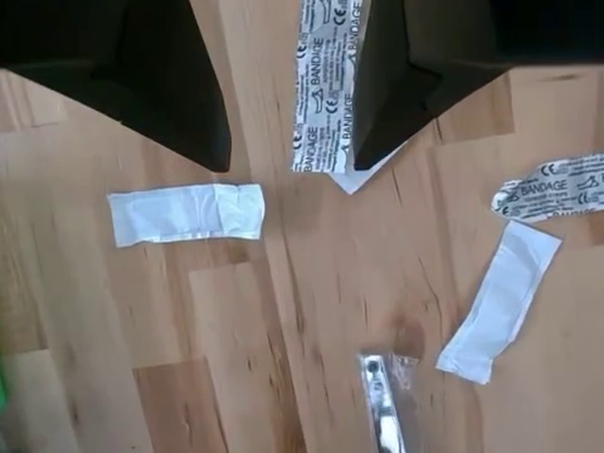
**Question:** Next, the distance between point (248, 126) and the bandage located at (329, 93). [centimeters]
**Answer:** They're about 4.3cm apart.

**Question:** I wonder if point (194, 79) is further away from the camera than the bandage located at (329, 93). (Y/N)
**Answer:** N

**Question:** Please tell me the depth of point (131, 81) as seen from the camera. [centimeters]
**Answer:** 6.4cm or so.

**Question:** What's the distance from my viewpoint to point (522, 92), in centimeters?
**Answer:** Approximately 19.0cm.

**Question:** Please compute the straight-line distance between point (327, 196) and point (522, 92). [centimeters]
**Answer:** Around 10.7cm, point to point.

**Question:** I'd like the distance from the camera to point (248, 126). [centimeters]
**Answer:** I'd estimate 20.5cm.

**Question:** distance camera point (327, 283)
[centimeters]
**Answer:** Looks like 21.4cm.

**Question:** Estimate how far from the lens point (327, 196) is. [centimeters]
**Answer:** Estimated at 20.7cm.

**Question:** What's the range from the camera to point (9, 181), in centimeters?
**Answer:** Roughly 22.2cm.

